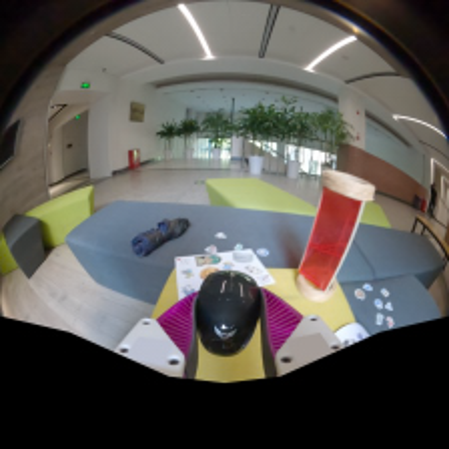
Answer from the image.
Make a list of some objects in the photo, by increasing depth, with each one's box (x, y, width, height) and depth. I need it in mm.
- red transparent cylinder: [297, 170, 78, 131], 237 mm
- small round sticker: [355, 289, 12, 12], 356 mm
- dark blue folded umbrella: [130, 218, 60, 39], 502 mm
- yellow-green bench: [206, 178, 185, 51], 1098 mm
- green potted plant: [235, 104, 32, 70], 3255 mm
- white plant pot: [249, 156, 16, 18], 3567 mm
- white plant pot: [287, 160, 12, 18], 3668 mm
- wall picture: [130, 102, 14, 20], 4060 mm
- red fire extinguisher box: [128, 148, 12, 20], 4397 mm
- green potted plant: [200, 110, 33, 48], 5418 mm
- green potted plant: [176, 118, 24, 40], 5486 mm
- green potted plant: [156, 120, 22, 40], 5509 mm

